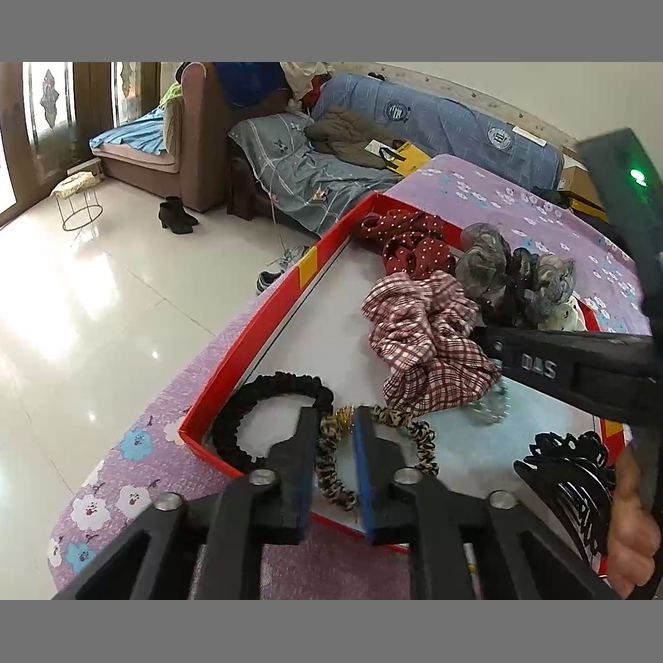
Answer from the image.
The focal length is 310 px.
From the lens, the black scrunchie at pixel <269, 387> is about 14.8 cm away.
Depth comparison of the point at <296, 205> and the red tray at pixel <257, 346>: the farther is the point at <296, 205>.
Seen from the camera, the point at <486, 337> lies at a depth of 15.9 cm.
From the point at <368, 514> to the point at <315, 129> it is 177.6 cm.
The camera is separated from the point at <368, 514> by 6.6 cm.
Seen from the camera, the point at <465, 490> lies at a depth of 13.4 cm.
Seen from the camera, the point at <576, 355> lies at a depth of 7.2 cm.
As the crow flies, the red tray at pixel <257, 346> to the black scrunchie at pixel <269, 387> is 2.3 cm.
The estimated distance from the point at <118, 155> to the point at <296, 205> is 160.0 cm.
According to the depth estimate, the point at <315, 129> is 142.7 cm from the camera.
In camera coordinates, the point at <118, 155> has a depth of 160.1 cm.
